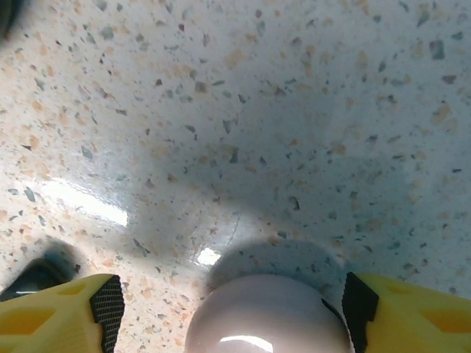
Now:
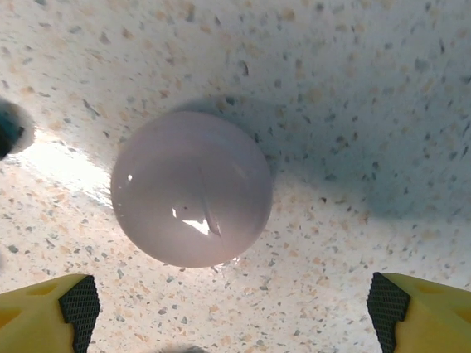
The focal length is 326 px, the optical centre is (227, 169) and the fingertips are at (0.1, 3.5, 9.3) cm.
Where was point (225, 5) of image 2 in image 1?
[269, 145]
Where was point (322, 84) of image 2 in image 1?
[382, 214]
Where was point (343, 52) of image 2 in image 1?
[404, 180]
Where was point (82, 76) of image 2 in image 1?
[131, 218]
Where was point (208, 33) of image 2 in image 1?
[254, 172]
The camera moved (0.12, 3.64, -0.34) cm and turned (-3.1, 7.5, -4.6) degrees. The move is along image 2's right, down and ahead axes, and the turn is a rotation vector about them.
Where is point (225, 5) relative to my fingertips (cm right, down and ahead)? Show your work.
Same point in image 1: (269, 145)
Lens distortion: small
Corrected for the turn = (269, 145) rotated by (3.1, -7.5, 4.6) degrees = (229, 129)
Parallax in y = 129 - 5 = 124 px
Pixels from centre = 129 - 169 = -40 px
Depth = (focal length · move down - pixels from centre · move ahead) / parallax = (326 · 3.64 - (-40) · (-0.34)) / 124 = (1186.64 - 13.6) / 124 = 1173.04 / 124 = 9.5 cm
Right of the camera = (x - centre x) · depth / focal length = (225 - 227) · 9.5 / 326 = -0.1 cm
Down from the camera = (y - centre y) · depth / focal length = (5 - 169) · 9.5 / 326 = -4.8 cm
Offset = (right, down, depth) - fingertips = (-0.1, -4.8, 9.5) - (0.1, 3.5, 9.3) = (-0.2, -8.3, 0.2) cm
Between the fingers? no
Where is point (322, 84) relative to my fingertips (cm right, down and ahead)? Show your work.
Same point in image 1: (382, 214)
Lens distortion: small
Corrected for the turn = (382, 214) rotated by (3.1, -7.5, 4.6) degrees = (329, 204)
Parallax in y = 204 - 84 = 120 px
Pixels from centre = 204 - 169 = 35 px
Depth = (focal length · move down - pixels from centre · move ahead) / parallax = (326 · 3.64 - 35 · (-0.34)) / 120 = (1186.64 - (-11.9)) / 120 = 1198.54 / 120 = 10.0 cm
Right of the camera = (x - centre x) · depth / focal length = (322 - 227) · 10.0 / 326 = 2.9 cm
Down from the camera = (y - centre y) · depth / focal length = (84 - 169) · 10.0 / 326 = -2.6 cm
Offset = (right, down, depth) - fingertips = (2.9, -2.6, 10.0) - (0.1, 3.5, 9.3) = (2.8, -6.1, 0.7) cm
Between the fingers? no
